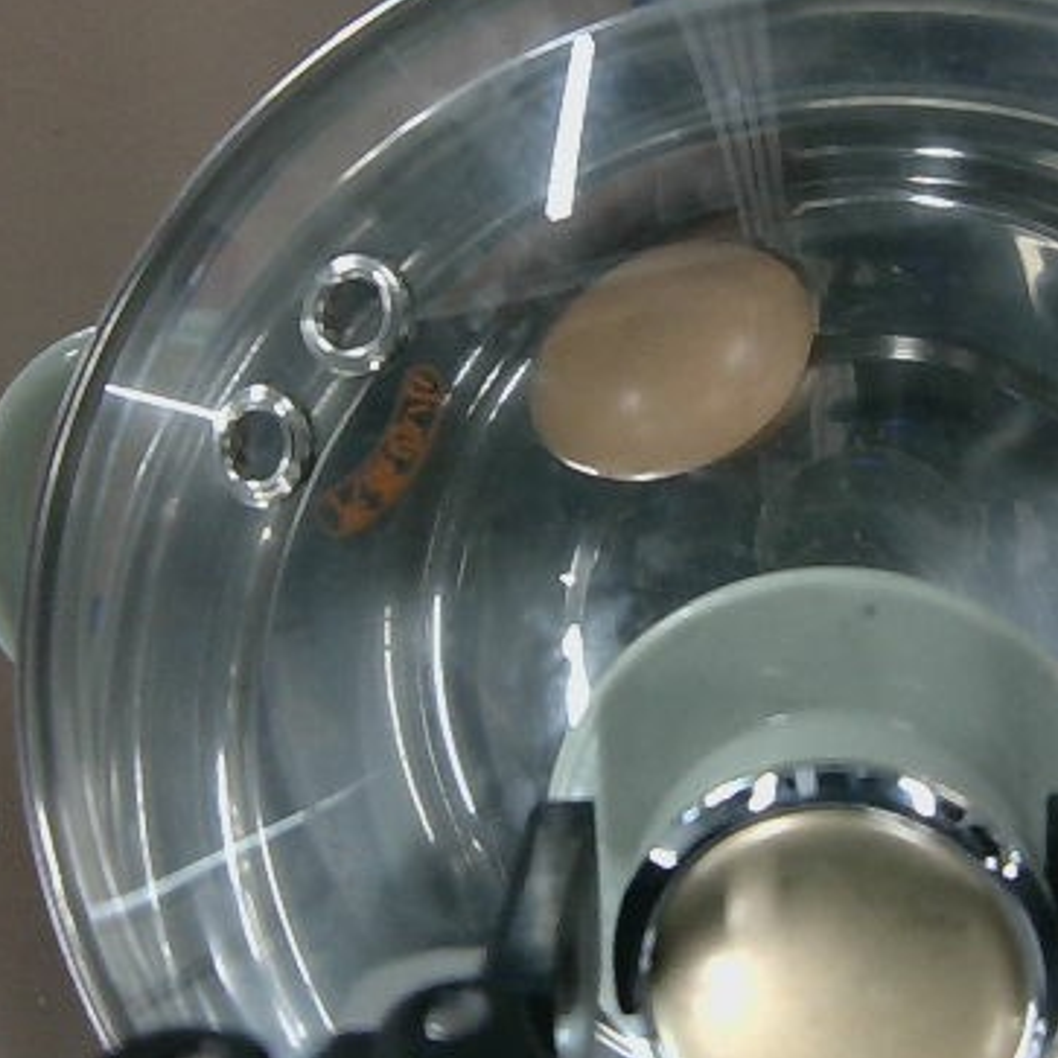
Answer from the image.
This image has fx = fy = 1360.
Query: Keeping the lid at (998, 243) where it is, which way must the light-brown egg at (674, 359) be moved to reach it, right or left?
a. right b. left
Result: a.
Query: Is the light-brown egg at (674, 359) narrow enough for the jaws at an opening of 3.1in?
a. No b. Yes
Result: b.
